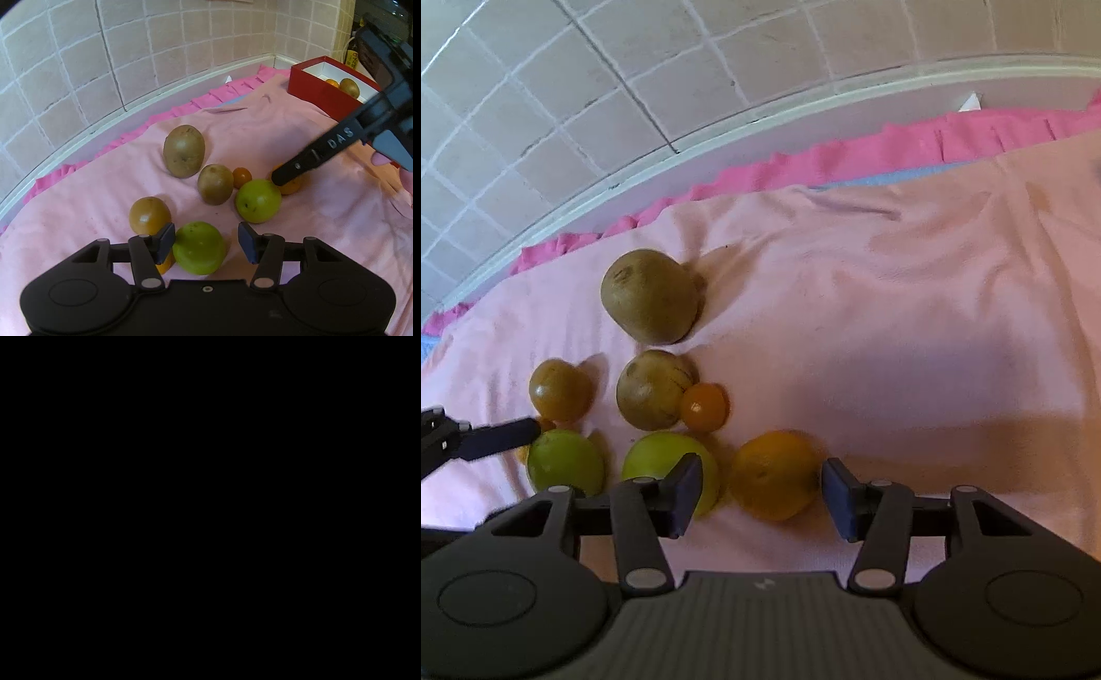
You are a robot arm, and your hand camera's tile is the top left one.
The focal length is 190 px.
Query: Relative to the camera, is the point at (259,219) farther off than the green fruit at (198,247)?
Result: yes
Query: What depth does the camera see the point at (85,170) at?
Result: 24.1cm
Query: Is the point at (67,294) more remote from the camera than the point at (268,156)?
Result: no
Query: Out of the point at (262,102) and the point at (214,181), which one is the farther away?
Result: the point at (262,102)
